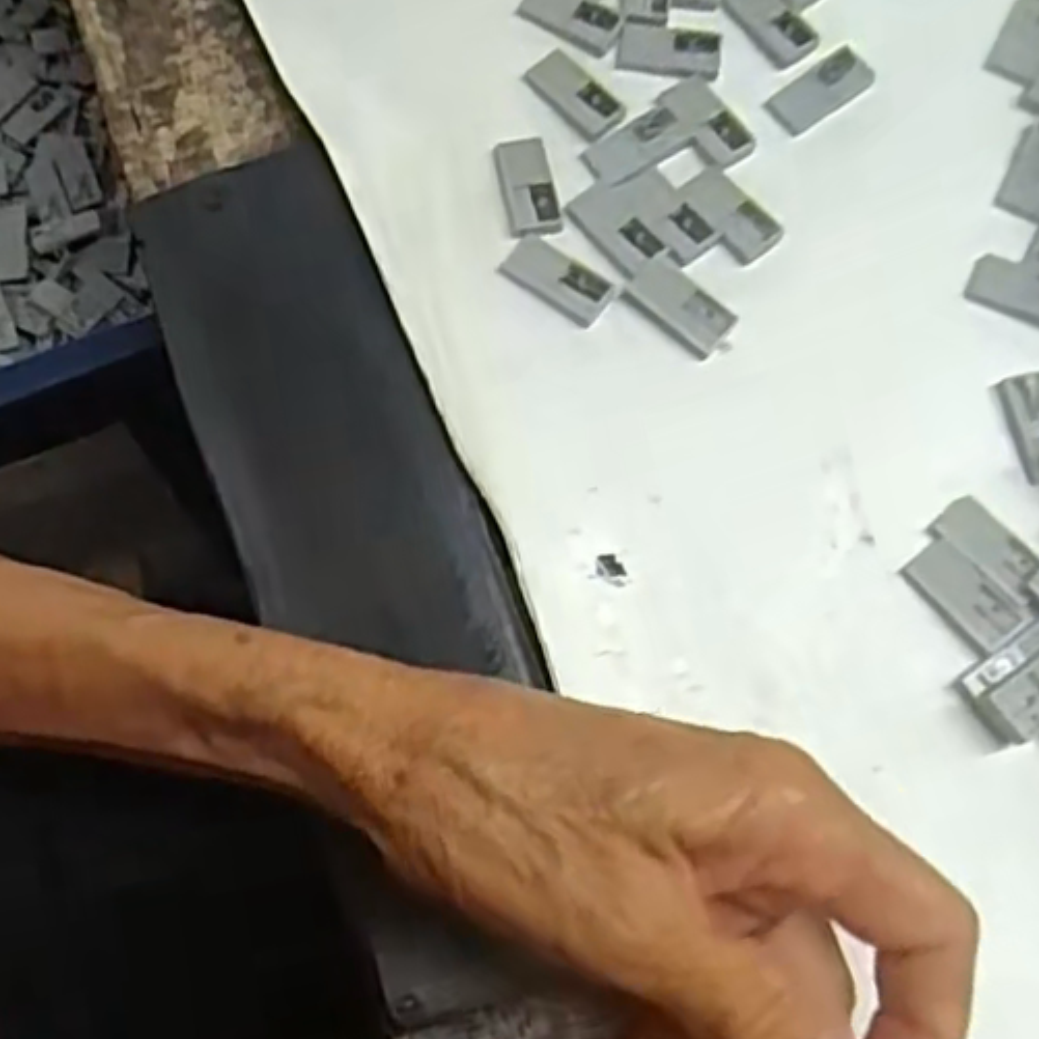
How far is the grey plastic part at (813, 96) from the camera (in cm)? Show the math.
Opposite edges: (776, 123), (863, 59)
Physical size ≈ 3.0 cm
Size in the image = √((863 - 776)² + (123 - 59)²) = 108 px
Focal length ≈ 1170 px
Depth = focal length · physical size / size in the image = 1170 · 3.0 / 108 = 32.5 cm
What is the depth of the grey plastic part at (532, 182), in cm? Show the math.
Opposite edges: (517, 139), (539, 235)
Physical size ≈ 2.6 cm
Size in the image = √((539 - 517)² + (235 - 139)²) = 98 px
Depth = focal length · physical size / size in the image = 1170 · 2.6 / 98 = 31.0 cm
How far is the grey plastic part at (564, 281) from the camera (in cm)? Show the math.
Opposite edges: (512, 248), (605, 310)
Physical size ≈ 2.9 cm
Size in the image = √((605 - 512)² + (310 - 248)²) = 112 px
Depth = focal length · physical size / size in the image = 1170 · 2.9 / 112 = 30.3 cm
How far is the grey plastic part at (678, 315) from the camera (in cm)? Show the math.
Opposite edges: (636, 268), (723, 344)
Physical size ≈ 3.0 cm
Size in the image = √((723 - 636)² + (344 - 268)²) = 116 px
Depth = focal length · physical size / size in the image = 1170 · 3.0 / 116 = 30.3 cm
